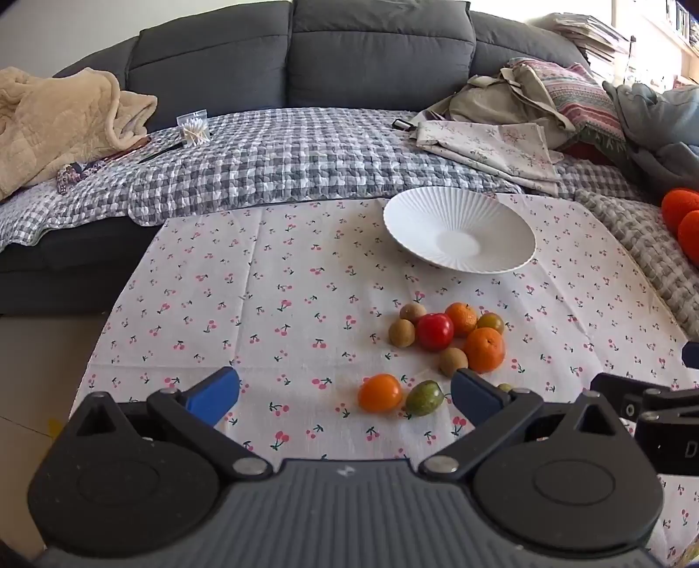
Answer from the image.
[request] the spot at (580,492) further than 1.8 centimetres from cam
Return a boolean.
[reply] true
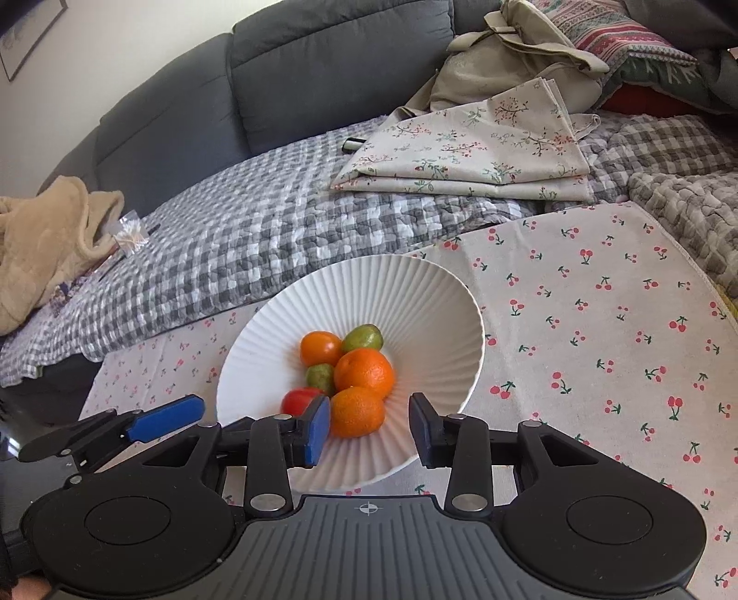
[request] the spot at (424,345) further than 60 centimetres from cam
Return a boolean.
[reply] false
